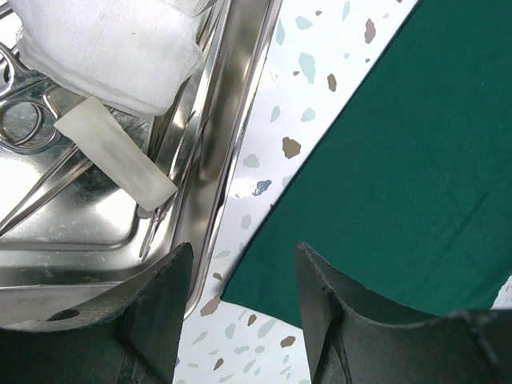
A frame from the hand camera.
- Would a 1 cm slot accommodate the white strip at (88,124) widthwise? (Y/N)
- N
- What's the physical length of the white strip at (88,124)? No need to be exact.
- 7 cm
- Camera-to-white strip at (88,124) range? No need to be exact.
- 16 cm
